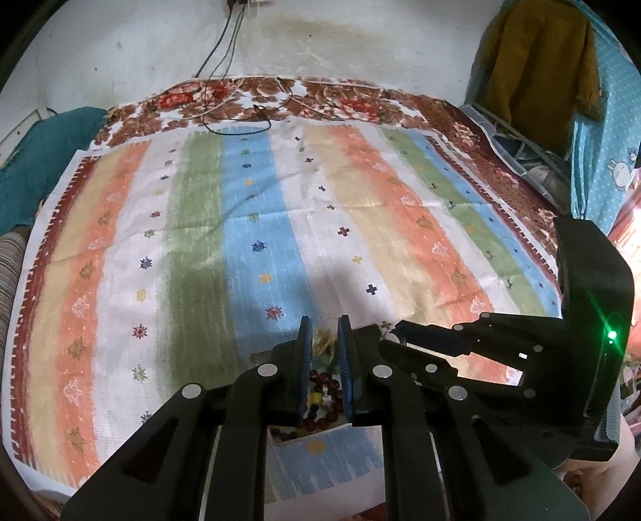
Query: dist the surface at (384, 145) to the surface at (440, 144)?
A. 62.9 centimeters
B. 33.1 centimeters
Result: B. 33.1 centimeters
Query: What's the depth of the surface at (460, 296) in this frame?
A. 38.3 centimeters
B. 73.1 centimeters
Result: A. 38.3 centimeters
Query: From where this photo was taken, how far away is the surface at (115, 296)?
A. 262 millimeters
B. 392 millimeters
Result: A. 262 millimeters
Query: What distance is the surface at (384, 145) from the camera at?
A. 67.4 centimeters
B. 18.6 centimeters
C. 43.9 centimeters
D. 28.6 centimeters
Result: A. 67.4 centimeters
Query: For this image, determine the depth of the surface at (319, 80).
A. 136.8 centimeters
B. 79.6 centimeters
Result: B. 79.6 centimeters
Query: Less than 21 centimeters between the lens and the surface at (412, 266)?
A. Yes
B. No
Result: B. No
